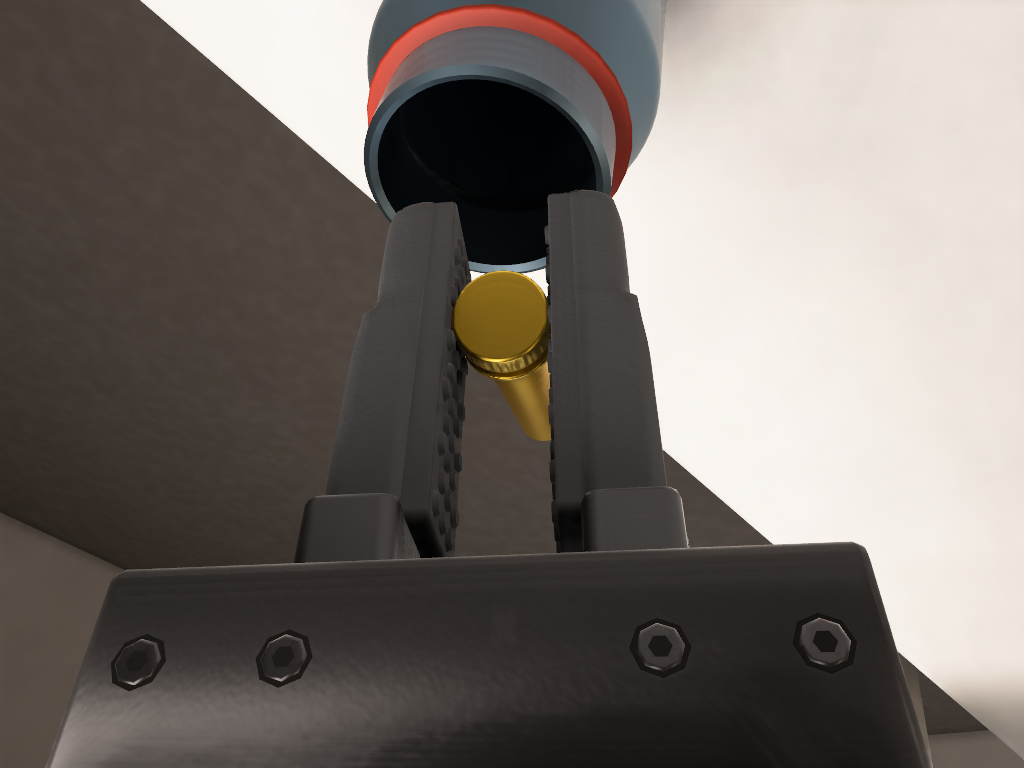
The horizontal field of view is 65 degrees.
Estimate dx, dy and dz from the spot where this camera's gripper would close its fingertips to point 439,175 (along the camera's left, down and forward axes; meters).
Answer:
(0.016, -0.024, 0.053)

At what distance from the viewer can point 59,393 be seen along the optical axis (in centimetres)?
208.4

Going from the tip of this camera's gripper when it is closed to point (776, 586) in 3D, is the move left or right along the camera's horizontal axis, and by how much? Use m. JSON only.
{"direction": "right", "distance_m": 0.023}

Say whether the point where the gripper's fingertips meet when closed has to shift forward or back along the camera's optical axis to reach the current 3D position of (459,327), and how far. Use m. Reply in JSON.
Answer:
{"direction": "back", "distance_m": 0.019}

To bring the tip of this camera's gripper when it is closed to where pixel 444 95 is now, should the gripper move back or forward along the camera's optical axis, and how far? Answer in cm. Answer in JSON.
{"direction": "forward", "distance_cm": 6.8}

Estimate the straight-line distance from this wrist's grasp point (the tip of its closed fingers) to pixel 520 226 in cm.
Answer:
4.0

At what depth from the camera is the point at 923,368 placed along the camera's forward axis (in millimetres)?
301

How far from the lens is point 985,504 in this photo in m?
0.36

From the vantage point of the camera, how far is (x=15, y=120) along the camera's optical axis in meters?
1.41

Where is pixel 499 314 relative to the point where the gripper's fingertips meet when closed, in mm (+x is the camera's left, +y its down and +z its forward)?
(1, 14, -19)

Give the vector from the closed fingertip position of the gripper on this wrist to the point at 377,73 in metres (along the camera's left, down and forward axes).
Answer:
(0.024, -0.033, 0.018)

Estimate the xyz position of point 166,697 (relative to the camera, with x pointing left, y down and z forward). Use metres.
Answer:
(0.029, 0.026, 0.067)

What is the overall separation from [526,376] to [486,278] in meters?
0.01

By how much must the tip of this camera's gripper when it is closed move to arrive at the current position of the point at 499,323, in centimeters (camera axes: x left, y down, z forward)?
(0.1, 1.5, -1.9)

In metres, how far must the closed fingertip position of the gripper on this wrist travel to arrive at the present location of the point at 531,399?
0.03

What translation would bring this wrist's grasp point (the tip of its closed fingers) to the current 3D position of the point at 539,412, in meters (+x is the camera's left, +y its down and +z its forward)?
(-0.005, 0.028, 0.011)

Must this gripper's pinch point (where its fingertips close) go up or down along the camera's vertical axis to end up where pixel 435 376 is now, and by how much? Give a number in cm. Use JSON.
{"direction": "down", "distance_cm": 2.2}

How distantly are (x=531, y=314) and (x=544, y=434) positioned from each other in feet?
0.16

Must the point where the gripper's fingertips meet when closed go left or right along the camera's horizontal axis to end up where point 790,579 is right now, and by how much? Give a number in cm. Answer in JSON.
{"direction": "right", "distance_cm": 2.4}
